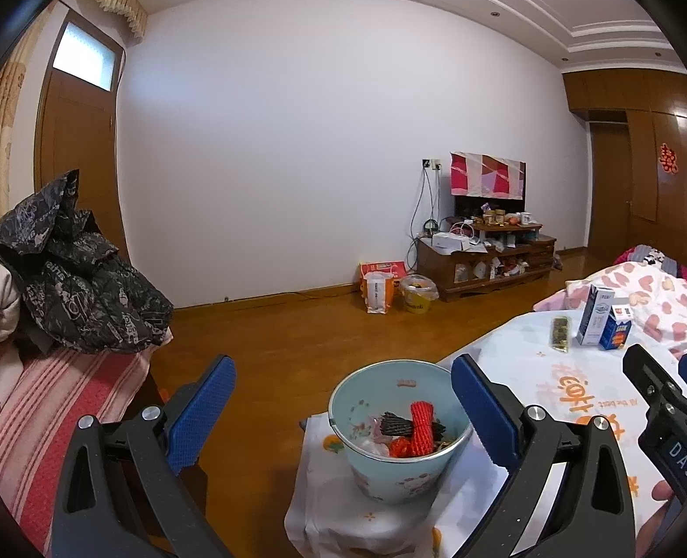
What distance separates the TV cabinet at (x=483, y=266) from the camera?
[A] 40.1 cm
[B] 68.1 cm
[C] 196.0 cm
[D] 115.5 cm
C
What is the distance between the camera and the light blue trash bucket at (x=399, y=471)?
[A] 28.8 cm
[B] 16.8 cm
A
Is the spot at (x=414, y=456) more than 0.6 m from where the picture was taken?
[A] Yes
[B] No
B
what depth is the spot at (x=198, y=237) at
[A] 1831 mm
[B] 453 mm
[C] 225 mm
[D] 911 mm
A
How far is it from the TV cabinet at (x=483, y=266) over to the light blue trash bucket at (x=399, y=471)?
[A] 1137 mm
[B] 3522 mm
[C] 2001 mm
C
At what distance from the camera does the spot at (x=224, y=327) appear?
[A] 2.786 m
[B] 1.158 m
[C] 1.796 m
C
